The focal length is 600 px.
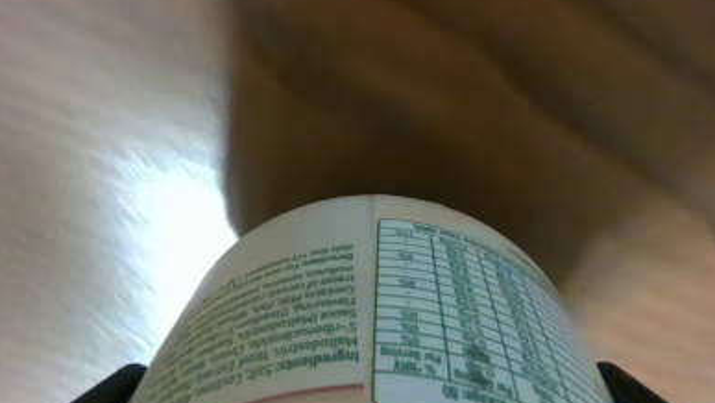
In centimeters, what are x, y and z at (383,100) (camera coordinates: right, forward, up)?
(0.4, 10.4, 1.7)

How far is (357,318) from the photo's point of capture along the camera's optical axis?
0.225 feet

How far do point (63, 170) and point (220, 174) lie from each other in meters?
0.03

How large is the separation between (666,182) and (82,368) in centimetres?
12.8

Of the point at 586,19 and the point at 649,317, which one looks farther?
the point at 649,317

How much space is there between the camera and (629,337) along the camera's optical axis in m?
0.12

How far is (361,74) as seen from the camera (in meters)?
0.10

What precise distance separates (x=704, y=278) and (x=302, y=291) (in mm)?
86

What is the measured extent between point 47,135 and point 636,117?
0.11 meters

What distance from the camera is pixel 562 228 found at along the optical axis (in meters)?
0.11

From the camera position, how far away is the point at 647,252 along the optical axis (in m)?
0.12

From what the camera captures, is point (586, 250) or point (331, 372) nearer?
point (331, 372)

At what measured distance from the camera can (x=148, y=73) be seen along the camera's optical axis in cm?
10.4

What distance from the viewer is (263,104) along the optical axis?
105mm

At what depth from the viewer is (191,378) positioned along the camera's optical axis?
68 mm

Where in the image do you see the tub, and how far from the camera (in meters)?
(379,333), 0.067 meters

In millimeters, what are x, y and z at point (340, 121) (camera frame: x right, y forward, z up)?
(-3, 106, 14)

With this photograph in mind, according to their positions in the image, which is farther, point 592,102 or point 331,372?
point 592,102
